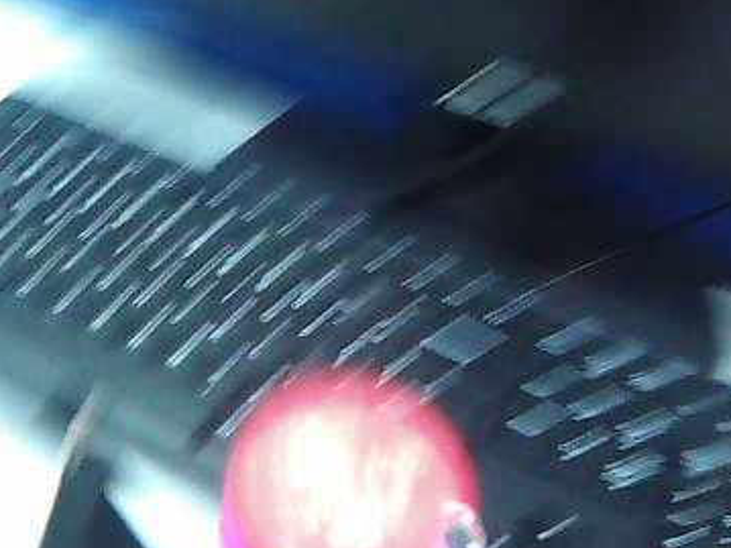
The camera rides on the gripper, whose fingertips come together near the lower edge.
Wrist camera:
If I'm looking through this camera, how far away is the keyboard @ 316,302?
approximately 40.9 cm

Which way is the keyboard @ 316,302 from the fingertips, left or right, and how far?
right: 2.5 cm

From the jaws, how far left or right is the cap @ 347,516?
right: 1.9 cm

